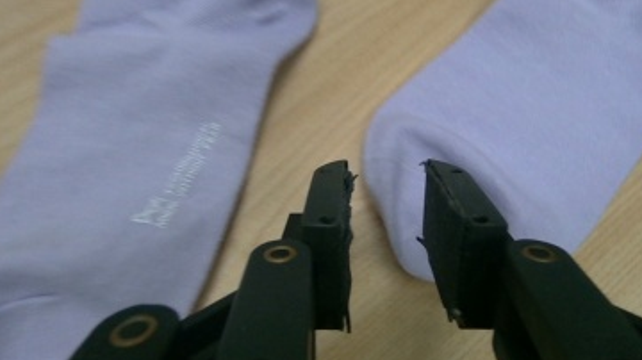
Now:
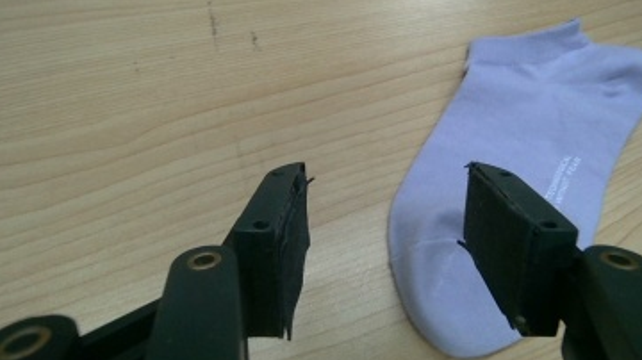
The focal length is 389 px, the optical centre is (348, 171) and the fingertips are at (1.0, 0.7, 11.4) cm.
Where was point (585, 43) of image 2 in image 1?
out of view
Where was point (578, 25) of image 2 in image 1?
out of view
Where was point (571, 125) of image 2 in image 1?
[202, 81]
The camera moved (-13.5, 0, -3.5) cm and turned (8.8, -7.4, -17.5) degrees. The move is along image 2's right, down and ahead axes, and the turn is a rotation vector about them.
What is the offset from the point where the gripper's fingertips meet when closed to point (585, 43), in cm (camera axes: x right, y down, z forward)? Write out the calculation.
In image 1: out of view, so can't triangulate
Depth ≈ 21.4 cm
Right of the camera ≈ 13.2 cm
Down from the camera ≈ -7.1 cm
From the fingertips = (right, down, depth) - fingertips = (13.2, -7.1, 21.4) - (1.0, 0.7, 11.4) = (12.2, -7.8, 10.0) cm
Between the fingers? no
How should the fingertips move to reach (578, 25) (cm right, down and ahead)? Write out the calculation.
In image 1: out of view, so can't triangulate
Depth ≈ 21.2 cm
Right of the camera ≈ 12.7 cm
Down from the camera ≈ -8.0 cm
From the fingertips = (right, down, depth) - fingertips = (12.7, -8.0, 21.2) - (1.0, 0.7, 11.4) = (11.7, -8.7, 9.8) cm
Between the fingers? no
